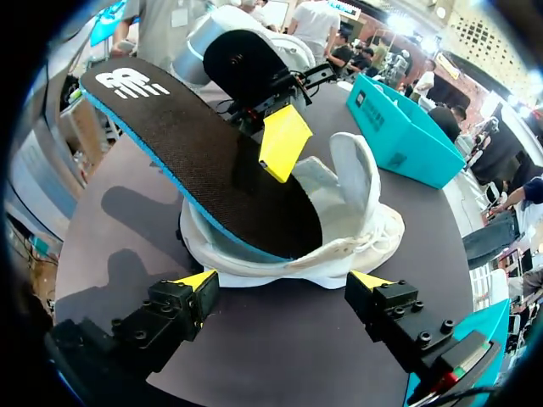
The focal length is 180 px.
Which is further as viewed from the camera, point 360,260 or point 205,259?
point 360,260

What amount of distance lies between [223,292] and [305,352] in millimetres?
124

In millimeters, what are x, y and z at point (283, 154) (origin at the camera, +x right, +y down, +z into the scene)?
(0, -31, 98)

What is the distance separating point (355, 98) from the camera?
0.48m

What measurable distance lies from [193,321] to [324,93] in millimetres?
744

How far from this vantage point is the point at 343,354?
163mm

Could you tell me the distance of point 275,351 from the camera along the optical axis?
157 millimetres

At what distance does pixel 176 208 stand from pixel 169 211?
0.043 feet

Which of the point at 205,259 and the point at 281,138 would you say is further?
the point at 205,259

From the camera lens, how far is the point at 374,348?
0.17m

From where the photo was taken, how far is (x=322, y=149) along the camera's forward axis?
35.9cm

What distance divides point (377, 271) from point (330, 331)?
0.386ft

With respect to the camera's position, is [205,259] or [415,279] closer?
[205,259]

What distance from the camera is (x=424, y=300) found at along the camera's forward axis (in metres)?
0.22

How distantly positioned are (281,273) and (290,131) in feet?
0.35

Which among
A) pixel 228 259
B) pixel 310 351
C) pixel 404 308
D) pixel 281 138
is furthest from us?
pixel 310 351

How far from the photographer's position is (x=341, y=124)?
450 millimetres

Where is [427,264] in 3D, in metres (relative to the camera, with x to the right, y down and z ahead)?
(0.288, 0.112, 0.261)

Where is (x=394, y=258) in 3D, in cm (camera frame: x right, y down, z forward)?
(18.9, 8.5, 25.4)

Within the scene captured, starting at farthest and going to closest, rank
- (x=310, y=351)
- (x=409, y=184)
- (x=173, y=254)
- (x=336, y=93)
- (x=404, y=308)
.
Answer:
(x=336, y=93) > (x=409, y=184) > (x=173, y=254) > (x=310, y=351) > (x=404, y=308)

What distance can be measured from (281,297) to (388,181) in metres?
0.34

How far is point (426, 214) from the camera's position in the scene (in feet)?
1.10

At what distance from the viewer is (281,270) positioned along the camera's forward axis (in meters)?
0.13
